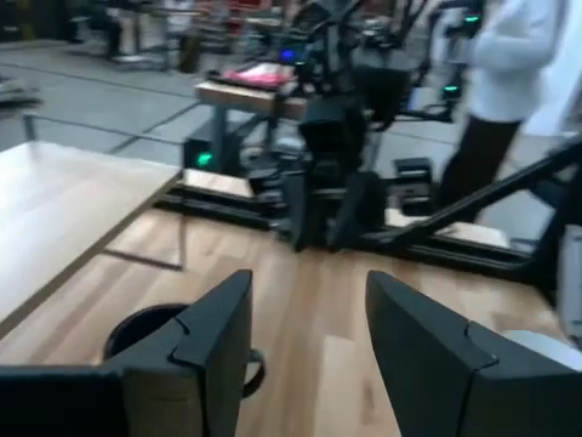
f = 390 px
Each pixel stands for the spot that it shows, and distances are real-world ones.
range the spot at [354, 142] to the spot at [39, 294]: 0.315 m.
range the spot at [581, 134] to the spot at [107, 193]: 0.583 m.
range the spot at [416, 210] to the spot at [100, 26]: 5.862 m.
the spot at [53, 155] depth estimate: 0.448 m.
